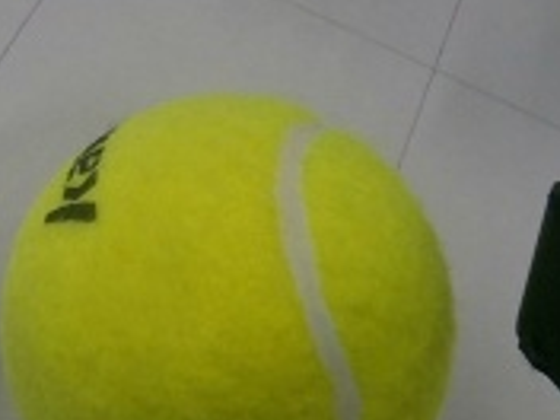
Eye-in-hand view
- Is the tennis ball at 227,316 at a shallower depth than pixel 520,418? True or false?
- true
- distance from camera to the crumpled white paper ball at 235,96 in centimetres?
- not found
